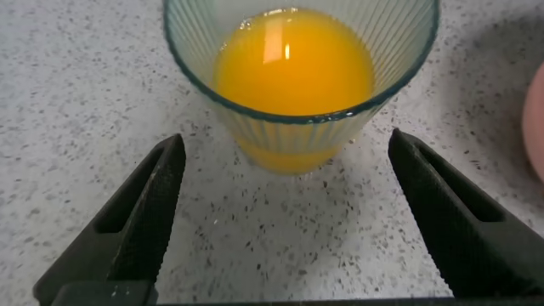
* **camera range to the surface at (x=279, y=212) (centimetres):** 17.0
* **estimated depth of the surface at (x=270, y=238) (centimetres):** 16.6
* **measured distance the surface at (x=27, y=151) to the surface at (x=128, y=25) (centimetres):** 12.0
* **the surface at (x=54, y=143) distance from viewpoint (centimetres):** 19.2
